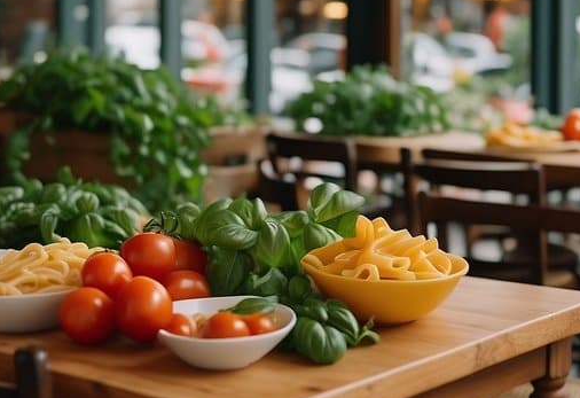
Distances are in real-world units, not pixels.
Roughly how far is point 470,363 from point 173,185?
8.84 feet

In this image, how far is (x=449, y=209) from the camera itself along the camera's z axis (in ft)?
9.60

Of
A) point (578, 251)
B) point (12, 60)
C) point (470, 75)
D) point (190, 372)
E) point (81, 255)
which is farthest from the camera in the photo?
point (12, 60)

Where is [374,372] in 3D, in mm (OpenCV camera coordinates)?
(118, 239, 1791)

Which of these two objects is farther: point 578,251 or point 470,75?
point 470,75

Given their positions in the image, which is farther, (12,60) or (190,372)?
(12,60)

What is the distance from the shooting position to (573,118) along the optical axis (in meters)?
4.87

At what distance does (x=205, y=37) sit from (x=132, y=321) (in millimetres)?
6398

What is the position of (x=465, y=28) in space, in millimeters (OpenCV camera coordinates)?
(922, -897, 6627)

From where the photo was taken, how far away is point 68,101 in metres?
4.73

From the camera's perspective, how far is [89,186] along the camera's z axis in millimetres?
2740

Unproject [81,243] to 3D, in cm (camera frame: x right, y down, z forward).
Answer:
(-36, 8, 227)

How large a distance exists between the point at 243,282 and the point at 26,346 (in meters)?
0.44

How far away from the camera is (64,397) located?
184cm

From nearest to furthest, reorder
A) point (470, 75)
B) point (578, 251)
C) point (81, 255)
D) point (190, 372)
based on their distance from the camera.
point (190, 372)
point (81, 255)
point (578, 251)
point (470, 75)

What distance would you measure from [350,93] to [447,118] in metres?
0.45

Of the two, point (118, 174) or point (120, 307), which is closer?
point (120, 307)

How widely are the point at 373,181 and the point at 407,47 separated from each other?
0.78 metres

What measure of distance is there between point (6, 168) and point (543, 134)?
218 centimetres

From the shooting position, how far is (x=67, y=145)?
4.77m

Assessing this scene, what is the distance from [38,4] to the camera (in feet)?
29.6

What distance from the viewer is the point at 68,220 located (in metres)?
2.42

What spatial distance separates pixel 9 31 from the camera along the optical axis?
8.91m
